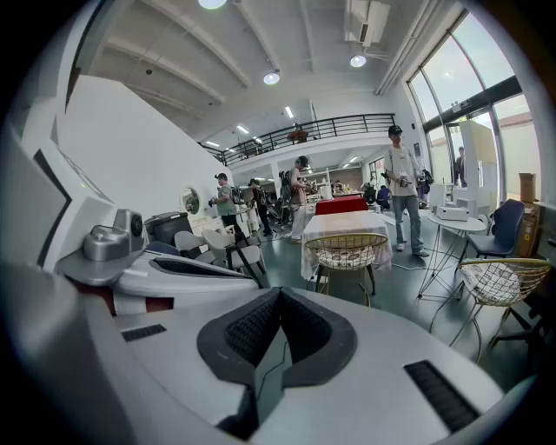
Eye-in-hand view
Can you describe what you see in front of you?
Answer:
I see a bright, high-ceilinged indoor space with several people standing around, tables and chairs, tall windows on the right and an upper level with a dark railing.
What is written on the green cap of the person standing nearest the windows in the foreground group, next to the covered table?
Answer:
That cap is black, not green.
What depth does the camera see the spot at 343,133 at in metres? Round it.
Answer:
It's 4.1 metres away.
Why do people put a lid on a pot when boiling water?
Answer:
A lid traps heat and steam, so the water boils faster.
